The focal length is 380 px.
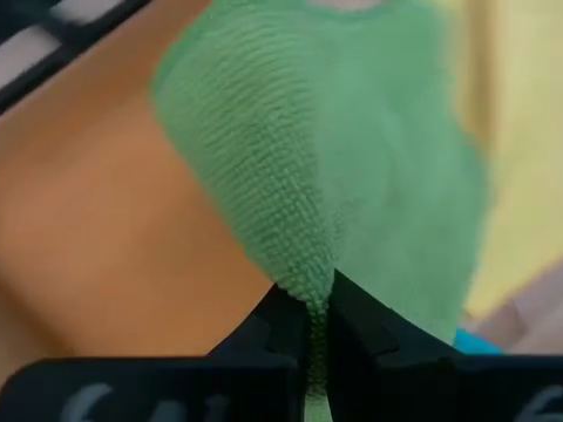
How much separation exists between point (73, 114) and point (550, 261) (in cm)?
37.2

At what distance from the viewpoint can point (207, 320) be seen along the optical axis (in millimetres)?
263

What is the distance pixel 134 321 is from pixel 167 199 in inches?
3.44

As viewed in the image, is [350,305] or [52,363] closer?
[52,363]

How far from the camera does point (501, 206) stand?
0.299 m

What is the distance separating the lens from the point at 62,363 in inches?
1.34

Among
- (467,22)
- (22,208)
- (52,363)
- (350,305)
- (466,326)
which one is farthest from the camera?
(466,326)

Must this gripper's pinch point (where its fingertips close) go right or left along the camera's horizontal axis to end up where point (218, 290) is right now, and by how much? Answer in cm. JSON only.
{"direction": "left", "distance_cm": 5.1}

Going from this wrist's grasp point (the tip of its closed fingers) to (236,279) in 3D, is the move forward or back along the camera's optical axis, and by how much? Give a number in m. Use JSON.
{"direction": "forward", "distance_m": 0.152}

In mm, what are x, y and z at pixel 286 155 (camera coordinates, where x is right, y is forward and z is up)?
(1, 88, 13)

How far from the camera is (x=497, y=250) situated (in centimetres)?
30.3

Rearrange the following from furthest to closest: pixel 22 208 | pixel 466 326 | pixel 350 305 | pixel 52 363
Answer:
pixel 466 326 → pixel 22 208 → pixel 350 305 → pixel 52 363

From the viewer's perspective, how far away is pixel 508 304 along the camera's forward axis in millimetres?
311

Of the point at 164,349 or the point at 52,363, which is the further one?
the point at 164,349

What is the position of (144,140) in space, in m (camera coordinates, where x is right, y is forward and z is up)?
(-0.088, 0.243, 0.046)

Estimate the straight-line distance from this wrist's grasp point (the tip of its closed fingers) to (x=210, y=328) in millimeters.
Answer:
176

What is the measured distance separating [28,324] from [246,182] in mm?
235

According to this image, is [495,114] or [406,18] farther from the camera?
[495,114]

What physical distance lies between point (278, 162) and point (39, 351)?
0.242 meters

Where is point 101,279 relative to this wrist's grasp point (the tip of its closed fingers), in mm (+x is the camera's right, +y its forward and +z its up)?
(-128, 141, -26)

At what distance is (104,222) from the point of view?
24.7 centimetres

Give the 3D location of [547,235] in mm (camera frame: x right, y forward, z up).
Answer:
(214, 309, -19)

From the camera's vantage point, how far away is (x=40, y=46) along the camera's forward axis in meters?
0.227

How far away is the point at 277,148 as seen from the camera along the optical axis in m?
0.088

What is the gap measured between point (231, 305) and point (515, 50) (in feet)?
0.917

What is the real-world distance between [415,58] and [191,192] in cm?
17.7

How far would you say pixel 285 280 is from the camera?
87mm
